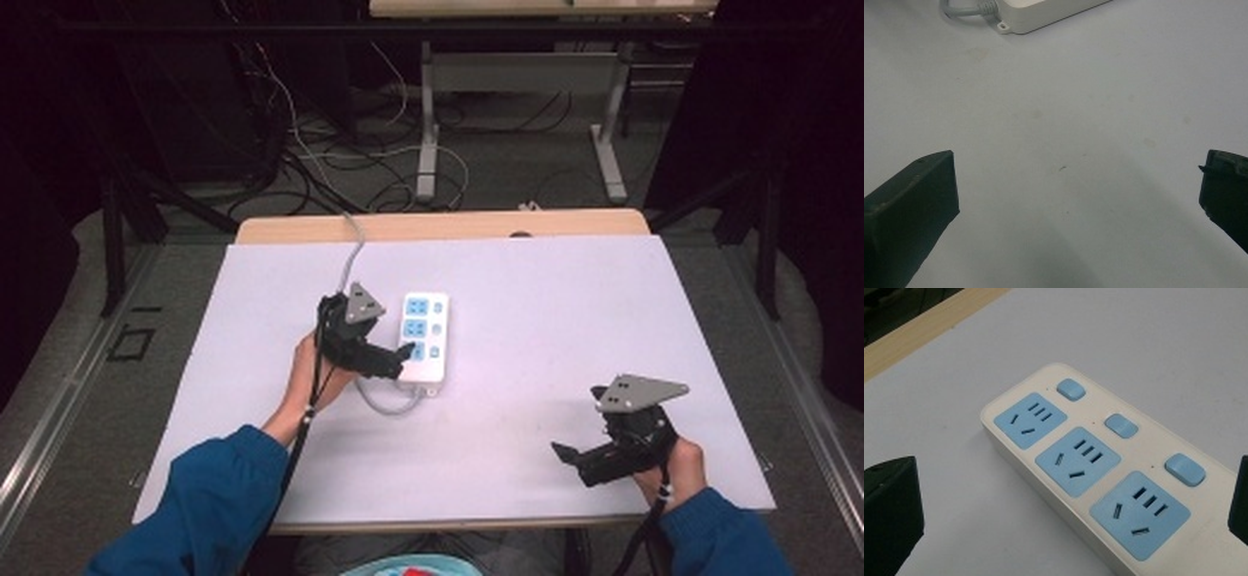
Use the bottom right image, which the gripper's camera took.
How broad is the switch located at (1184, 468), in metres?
0.012 metres.
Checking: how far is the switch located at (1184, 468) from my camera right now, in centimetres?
15.3 centimetres.
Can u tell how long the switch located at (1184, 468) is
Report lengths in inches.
0.7 inches.
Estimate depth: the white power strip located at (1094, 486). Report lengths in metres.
0.158 metres.
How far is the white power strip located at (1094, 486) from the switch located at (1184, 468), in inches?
1.7 inches.
